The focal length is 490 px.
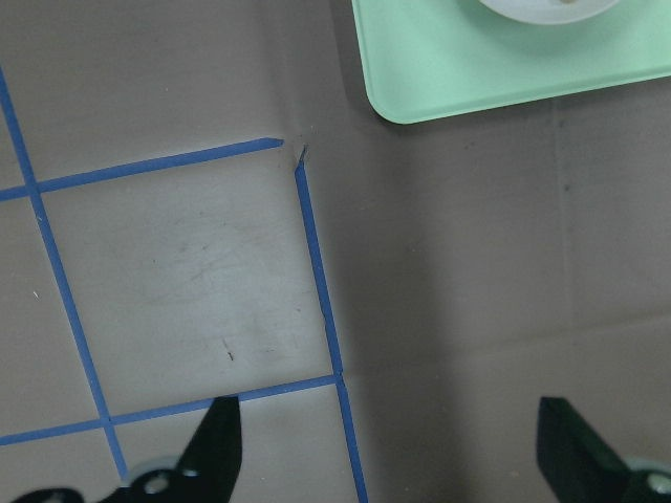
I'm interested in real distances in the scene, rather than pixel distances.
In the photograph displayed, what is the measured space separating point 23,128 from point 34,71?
0.165 ft

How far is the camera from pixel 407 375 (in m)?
0.50

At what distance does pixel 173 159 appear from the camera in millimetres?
444

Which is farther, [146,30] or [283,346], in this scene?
[283,346]

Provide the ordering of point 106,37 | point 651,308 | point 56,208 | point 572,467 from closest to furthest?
1. point 572,467
2. point 106,37
3. point 56,208
4. point 651,308

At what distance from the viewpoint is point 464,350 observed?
496 millimetres

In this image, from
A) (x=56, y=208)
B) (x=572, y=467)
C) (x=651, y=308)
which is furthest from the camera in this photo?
(x=651, y=308)

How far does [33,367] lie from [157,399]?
0.12 metres

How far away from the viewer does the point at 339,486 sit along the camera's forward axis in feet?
1.73

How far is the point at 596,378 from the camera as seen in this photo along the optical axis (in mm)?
508

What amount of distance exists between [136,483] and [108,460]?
1.609 feet

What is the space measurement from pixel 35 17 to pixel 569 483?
1.653ft

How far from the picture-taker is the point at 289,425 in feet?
1.66

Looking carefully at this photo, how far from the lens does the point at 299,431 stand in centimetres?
50.9

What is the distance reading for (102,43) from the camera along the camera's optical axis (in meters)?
0.42

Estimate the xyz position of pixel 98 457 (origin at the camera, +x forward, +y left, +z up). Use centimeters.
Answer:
(50.7, 25.6, -21.4)

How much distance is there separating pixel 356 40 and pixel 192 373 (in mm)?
353

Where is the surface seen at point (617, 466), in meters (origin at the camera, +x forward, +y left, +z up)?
(0.102, -0.057, -0.045)

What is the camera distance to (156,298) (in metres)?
0.47

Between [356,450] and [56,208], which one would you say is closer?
[56,208]

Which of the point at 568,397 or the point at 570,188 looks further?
the point at 568,397

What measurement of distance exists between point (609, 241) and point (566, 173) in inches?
3.24

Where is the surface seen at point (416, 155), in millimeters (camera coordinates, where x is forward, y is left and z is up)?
(453, -67, 88)
